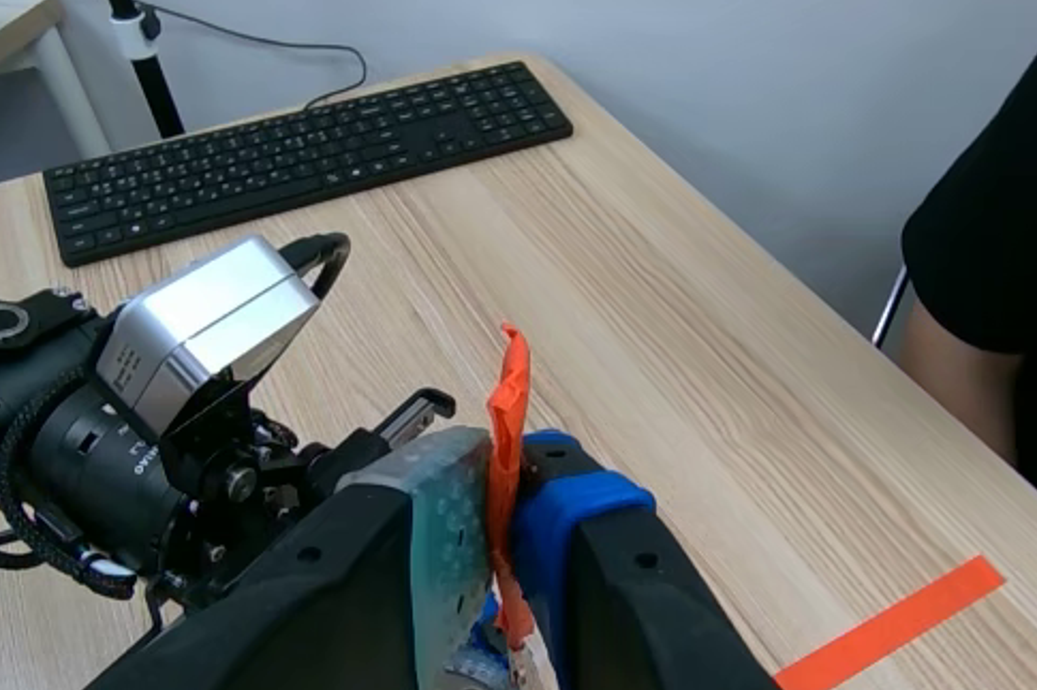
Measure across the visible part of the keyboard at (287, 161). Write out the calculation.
Real size ≈ 42.1 cm
Opposite edges: (51, 220), (549, 96)
Size in pixels = √((549 - 51)² + (220 - 96)²) = 513 px
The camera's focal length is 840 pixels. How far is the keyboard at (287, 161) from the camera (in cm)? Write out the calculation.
Distance = focal length × real size / size in pixels = 840 × 42.1 / 513 = 68.9 cm
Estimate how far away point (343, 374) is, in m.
0.556
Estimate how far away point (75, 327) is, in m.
0.286
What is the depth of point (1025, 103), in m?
0.485
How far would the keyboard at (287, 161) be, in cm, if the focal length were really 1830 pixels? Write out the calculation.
Distance = focal length × real size / size in pixels = 1830 × 42.1 / 513 = 150.2 cm
